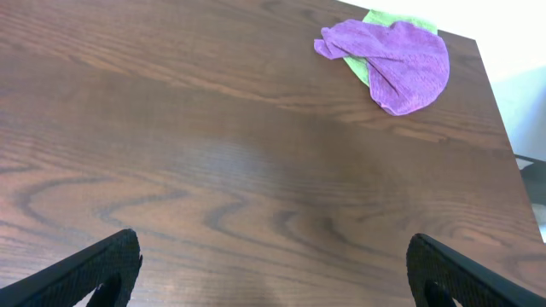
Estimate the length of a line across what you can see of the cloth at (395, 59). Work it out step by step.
True size: about 23.8 cm
Opposite edges: (349, 19), (437, 95)
Apparent size = sqrt((437 - 349)^2 + (95 - 19)^2) = 116 px
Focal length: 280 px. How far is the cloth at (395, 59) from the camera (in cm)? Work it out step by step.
Depth = focal length * true size / apparent size = 280 * 23.8 / 116 = 57.4 cm
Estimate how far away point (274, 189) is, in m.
0.418
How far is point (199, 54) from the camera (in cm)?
49.9
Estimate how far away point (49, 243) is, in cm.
32.9
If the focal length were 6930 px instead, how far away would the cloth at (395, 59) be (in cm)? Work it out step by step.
Depth = focal length * true size / apparent size = 6930 * 23.8 / 116 = 1421.8 cm
